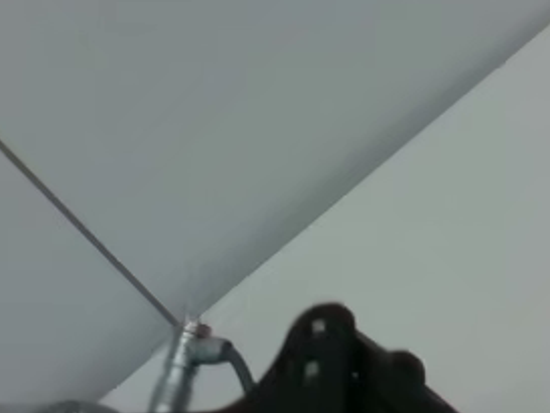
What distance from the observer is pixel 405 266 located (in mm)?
642

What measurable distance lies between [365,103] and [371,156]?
34 mm

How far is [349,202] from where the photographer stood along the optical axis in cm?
71.6

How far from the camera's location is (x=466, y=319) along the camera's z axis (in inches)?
23.13

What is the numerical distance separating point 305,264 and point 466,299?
0.126 meters

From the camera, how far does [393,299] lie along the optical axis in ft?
2.060

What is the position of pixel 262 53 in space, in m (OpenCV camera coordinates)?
(-0.007, -0.089, 0.708)

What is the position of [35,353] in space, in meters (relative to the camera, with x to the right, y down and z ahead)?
(-0.145, 0.089, 0.738)

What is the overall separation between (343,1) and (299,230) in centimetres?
14.8

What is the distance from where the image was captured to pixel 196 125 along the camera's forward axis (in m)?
0.712

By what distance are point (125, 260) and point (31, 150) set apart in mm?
93

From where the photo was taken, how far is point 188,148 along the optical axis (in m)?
0.716

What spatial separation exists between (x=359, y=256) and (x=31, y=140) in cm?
19.4

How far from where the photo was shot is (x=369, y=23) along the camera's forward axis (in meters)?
0.723

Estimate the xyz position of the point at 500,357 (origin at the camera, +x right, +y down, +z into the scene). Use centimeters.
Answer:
(10.2, 6.8, 55.7)

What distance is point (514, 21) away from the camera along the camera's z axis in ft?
2.475

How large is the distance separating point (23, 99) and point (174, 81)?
0.086m

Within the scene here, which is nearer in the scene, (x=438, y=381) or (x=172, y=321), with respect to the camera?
(x=438, y=381)

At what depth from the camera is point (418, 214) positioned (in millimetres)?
669

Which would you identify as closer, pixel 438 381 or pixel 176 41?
pixel 438 381

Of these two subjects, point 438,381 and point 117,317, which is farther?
point 117,317
